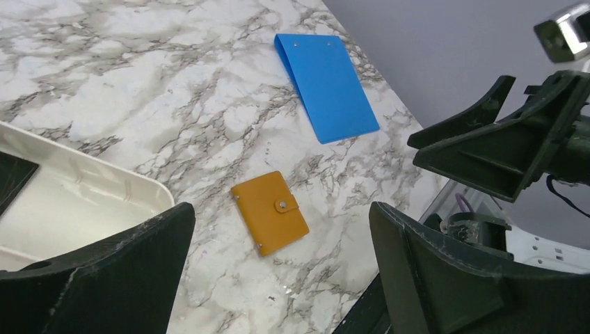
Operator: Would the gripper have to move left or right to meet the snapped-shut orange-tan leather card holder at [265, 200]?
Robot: It's left for the snapped-shut orange-tan leather card holder at [265, 200].
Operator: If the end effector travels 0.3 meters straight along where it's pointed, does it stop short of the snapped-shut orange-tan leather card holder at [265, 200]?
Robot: No
